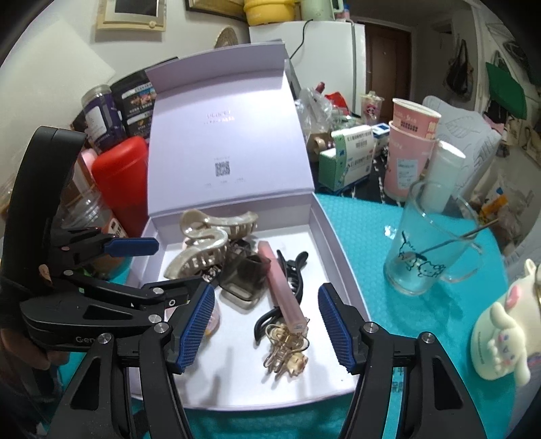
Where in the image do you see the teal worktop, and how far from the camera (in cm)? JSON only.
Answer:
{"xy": [372, 236], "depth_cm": 26.1}

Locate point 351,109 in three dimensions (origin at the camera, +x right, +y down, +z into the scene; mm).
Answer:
(377, -538, 759)

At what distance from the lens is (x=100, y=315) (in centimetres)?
7.4

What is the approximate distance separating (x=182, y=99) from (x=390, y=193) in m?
0.393

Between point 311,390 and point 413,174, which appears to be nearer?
point 311,390

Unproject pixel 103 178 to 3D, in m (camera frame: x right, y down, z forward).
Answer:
(-0.225, -0.072, 0.216)

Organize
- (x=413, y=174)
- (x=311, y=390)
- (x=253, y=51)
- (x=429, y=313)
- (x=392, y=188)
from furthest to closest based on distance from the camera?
(x=392, y=188) > (x=413, y=174) > (x=253, y=51) > (x=429, y=313) > (x=311, y=390)

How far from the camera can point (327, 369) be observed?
15.4cm

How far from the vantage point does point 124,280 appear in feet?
0.815

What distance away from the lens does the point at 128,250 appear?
0.167 meters

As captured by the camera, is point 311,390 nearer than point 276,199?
Yes

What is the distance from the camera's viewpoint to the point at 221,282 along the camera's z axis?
0.734ft

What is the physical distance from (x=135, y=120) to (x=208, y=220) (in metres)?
0.249

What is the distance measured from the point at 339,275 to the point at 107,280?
32.1 centimetres

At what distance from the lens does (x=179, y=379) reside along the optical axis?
153mm

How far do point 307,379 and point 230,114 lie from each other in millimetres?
330

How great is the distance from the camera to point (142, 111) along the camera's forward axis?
0.896 ft

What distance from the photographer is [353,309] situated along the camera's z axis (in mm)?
89
